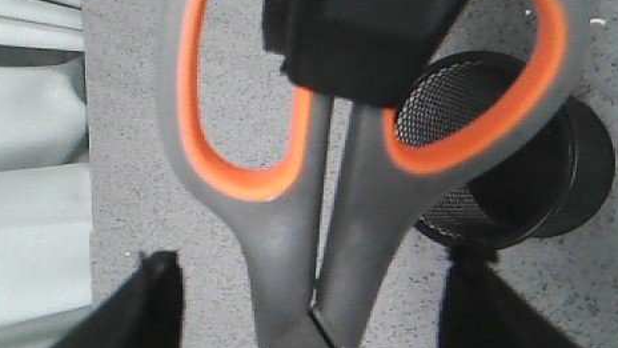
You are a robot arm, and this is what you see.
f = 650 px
How much must you move, and which ways, to put your fingers on the scissors near (310, 319) (m)?
Left: 0.000m, down: 0.012m, forward: 0.010m.
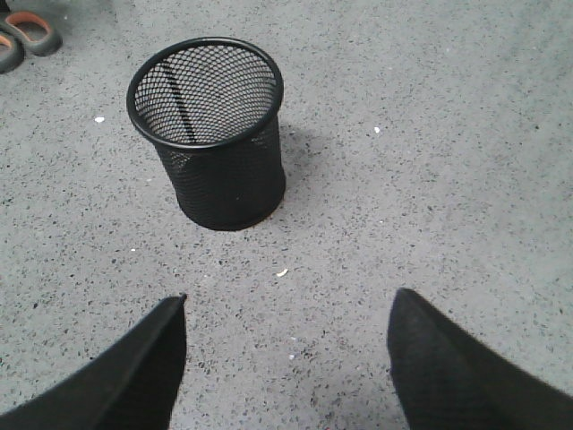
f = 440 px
How much must you move, and which ways, to put your fingers on the scissors near (14, 36)?
[A] right: 0.258m, down: 0.074m, forward: 0.357m
[B] left: 0.258m, up: 0.074m, forward: 0.357m
[C] right: 0.258m, up: 0.074m, forward: 0.357m
[D] left: 0.258m, down: 0.074m, forward: 0.357m
[B] left: 0.258m, up: 0.074m, forward: 0.357m
